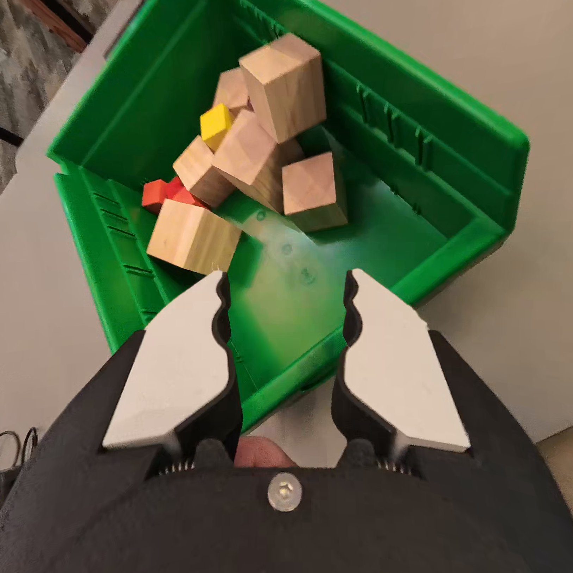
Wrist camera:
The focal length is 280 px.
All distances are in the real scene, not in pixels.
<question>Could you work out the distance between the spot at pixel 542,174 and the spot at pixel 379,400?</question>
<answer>about 20.0 centimetres</answer>
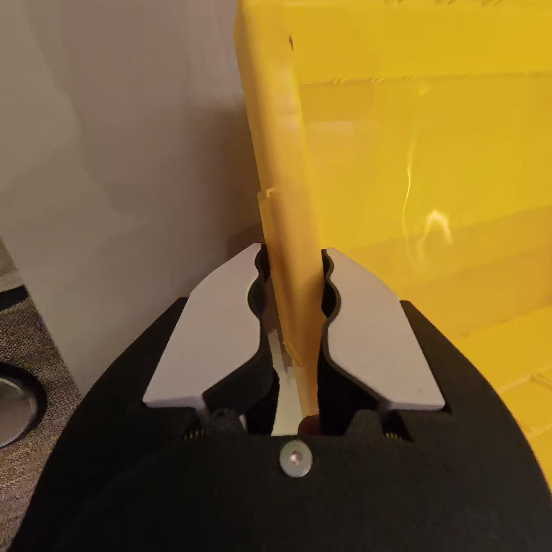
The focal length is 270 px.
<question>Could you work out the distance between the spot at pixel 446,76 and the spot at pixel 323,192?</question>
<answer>about 10.8 centimetres</answer>
